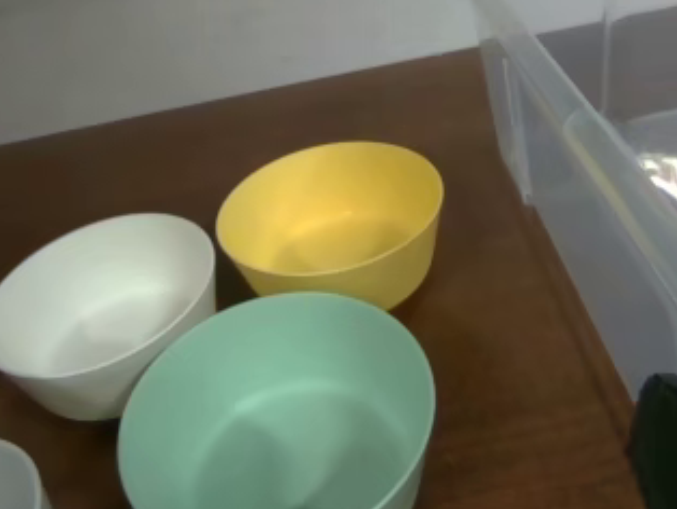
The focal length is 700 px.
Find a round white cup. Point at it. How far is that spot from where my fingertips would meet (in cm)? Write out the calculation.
Where the fingertips would meet: at (299, 417), depth: about 9.5 cm
Round white cup: at (104, 296), depth: about 39.3 cm
Forward = object depth - fingertip depth = 39.3 - 9.5 = 29.8 cm
Right of the fingertips: about -11.3 cm
Down from the fingertips: about 3.8 cm
Total distance = sqrt(forward^2 + right^2 + down^2) = sqrt(29.8^2 + (-11.3)^2 + 3.8^2) = 32.1 cm
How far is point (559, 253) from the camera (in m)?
0.36
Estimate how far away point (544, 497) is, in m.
0.26
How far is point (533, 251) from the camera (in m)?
0.37
